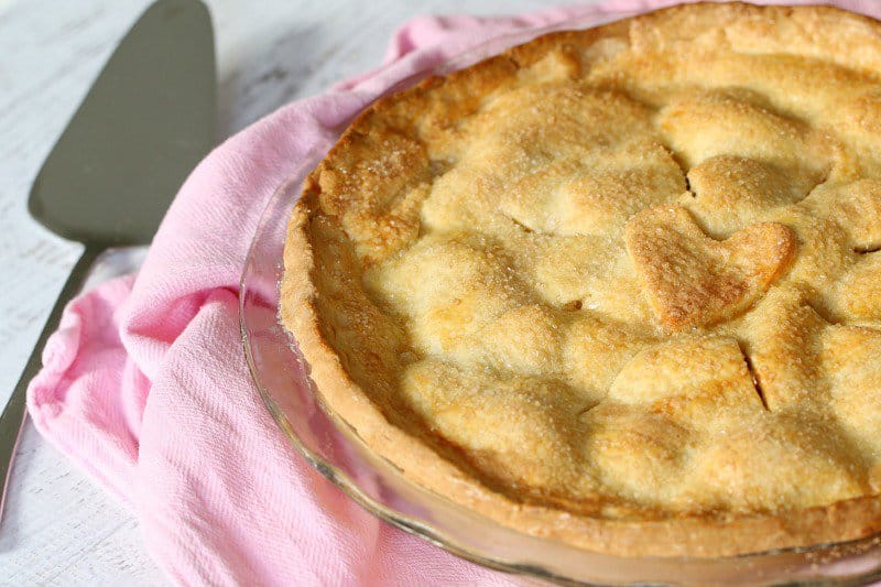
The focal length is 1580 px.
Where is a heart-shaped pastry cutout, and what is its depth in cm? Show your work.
Pixel: (704, 265)
Edges: (633, 261), (783, 268)
Span in the image = √((783 − 633)² + (268 − 261)²) = 150 px
Physical span ≈ 5.0 cm
Depth = focal length × physical span / span in the image = 1580 × 5.0 / 150 = 52.7 cm
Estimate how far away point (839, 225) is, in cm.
54.1
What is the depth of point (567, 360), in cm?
51.4
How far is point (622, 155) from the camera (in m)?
0.58
